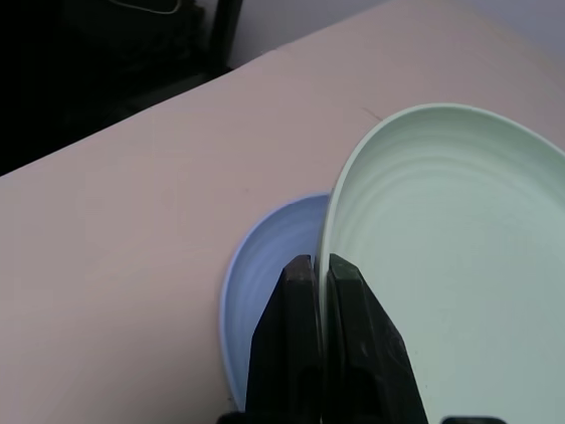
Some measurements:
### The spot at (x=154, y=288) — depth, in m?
0.210 m

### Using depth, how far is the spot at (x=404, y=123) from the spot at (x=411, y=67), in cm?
42.0 cm

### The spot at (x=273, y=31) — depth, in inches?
54.3 in

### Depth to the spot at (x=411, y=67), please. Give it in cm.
52.4 cm

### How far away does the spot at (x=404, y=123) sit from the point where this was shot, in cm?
15.4 cm

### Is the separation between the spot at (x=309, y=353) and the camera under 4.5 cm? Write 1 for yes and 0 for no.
0

